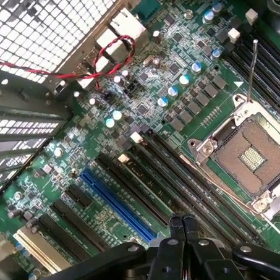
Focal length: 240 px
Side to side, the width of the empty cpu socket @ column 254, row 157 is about 0.058 m.
